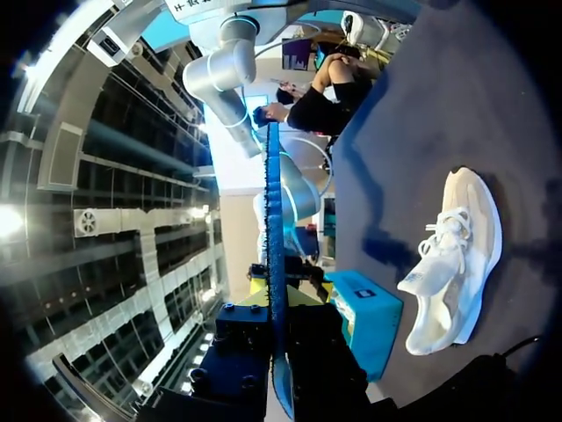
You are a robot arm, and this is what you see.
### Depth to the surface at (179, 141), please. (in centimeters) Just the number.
515.5

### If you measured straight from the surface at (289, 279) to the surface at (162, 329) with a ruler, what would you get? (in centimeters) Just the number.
630.0

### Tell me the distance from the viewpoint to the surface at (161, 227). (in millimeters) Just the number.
4831

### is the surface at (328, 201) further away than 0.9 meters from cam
yes

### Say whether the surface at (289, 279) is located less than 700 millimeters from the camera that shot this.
yes

